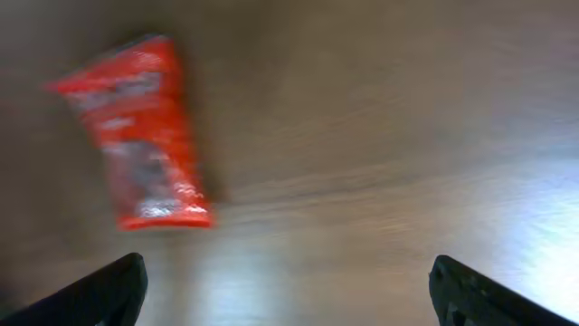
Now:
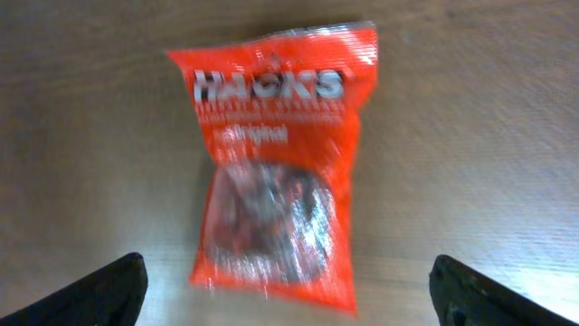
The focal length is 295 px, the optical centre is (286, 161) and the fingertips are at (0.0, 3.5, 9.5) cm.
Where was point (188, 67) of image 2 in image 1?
[67, 92]
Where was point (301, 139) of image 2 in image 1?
[143, 122]
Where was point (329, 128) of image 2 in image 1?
[155, 111]
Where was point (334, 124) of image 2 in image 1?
[157, 108]
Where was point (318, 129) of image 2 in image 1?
[150, 113]
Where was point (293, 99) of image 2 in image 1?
[129, 98]
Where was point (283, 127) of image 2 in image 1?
[131, 117]
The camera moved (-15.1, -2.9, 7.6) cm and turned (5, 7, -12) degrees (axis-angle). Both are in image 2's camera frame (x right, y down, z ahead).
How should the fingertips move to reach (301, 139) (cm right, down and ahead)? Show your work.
In image 1: (143, 122)
Lens distortion: small
Without the rotation = (143, 122) rotated by (-5, -7, 12) degrees = (107, 112)
Shift in x = 107 − 301 = -194 px
Pixels from centre = 107 − 286 = -179 px
Depth = (focal length × move right − pixels from centre × move ahead) ÷ shift = (295 × (-15.1) − (-179) × 7.6) ÷ (-194) = (-4454.5 − (-1360.4)) ÷ (-194) = -3094.1 ÷ (-194) = 15.9 cm
Right of the camera = (x − centre x) × depth ÷ focal length = (301 − 286) × 15.9 ÷ 295 = 0.8 cm
Down from the camera = (y − centre y) × depth ÷ focal length = (139 − 161) × 15.9 ÷ 295 = -1.2 cm
Offset = (right, down, depth) − fingertips = (0.8, -1.2, 15.9) − (0.0, 3.5, 9.5) = (0.8, -4.7, 6.4) cm
Would closing now pinch that exact spot? no
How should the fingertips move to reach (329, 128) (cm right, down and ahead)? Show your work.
In image 1: (155, 111)
Lens distortion: small
Without the rotation = (155, 111) rotated by (-5, -7, 12) degrees = (123, 104)
Shift in x = 123 − 329 = -206 px
Pixels from centre = 123 − 286 = -163 px
Depth = (focal length × move right − pixels from centre × move ahead) ÷ shift = (295 × (-15.1) − (-163) × 7.6) ÷ (-206) = (-4454.5 − (-1238.8)) ÷ (-206) = -3215.7 ÷ (-206) = 15.6 cm
Right of the camera = (x − centre x) × depth ÷ focal length = (329 − 286) × 15.6 ÷ 295 = 2.3 cm
Down from the camera = (y − centre y) × depth ÷ focal length = (128 − 161) × 15.6 ÷ 295 = -1.7 cm
Offset = (right, down, depth) − fingertips = (2.3, -1.7, 15.6) − (0.0, 3.5, 9.5) = (2.3, -5.2, 6.1) cm
Would closing now pinch that exact spot? no
